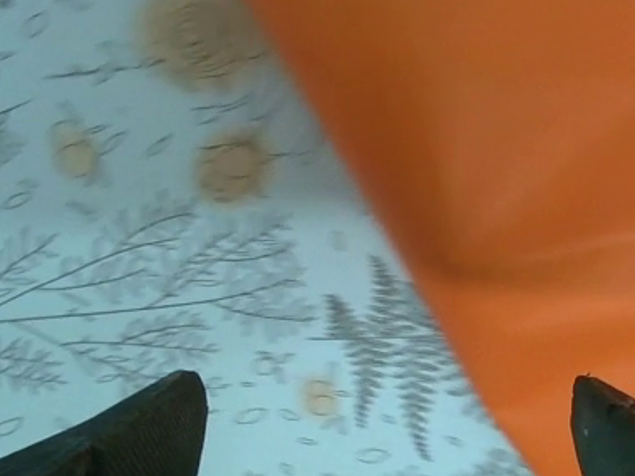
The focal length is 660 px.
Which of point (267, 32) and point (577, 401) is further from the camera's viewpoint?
point (267, 32)

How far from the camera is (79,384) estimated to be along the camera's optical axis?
220 millimetres

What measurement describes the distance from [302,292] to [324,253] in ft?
0.048

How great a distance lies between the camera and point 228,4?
7.74 inches

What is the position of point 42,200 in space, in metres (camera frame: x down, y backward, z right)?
(-0.011, -0.208, -0.082)

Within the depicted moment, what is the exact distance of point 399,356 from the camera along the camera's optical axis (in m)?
0.219

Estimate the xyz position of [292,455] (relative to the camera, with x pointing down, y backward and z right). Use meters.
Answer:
(0.076, -0.226, -0.009)

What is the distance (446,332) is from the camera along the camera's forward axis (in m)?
0.217

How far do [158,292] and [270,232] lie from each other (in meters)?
0.041

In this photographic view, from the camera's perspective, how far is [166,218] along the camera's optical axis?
0.686 ft

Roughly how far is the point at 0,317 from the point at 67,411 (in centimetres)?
3.7

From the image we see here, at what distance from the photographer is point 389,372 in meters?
0.221

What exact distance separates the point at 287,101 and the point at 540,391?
0.420ft

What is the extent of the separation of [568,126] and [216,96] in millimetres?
106

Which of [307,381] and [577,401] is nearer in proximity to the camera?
[577,401]

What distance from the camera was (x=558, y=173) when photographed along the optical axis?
19.9cm

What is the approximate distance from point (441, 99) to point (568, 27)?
42 millimetres

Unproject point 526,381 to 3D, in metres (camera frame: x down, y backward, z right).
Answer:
(0.049, -0.218, 0.072)

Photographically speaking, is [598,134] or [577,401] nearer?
[577,401]

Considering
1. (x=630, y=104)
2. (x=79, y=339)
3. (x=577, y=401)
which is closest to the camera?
(x=577, y=401)

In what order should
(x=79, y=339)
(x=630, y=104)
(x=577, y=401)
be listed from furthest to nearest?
(x=79, y=339) → (x=630, y=104) → (x=577, y=401)

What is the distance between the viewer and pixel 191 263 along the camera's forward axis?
212mm

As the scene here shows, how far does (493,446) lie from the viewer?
0.227 m
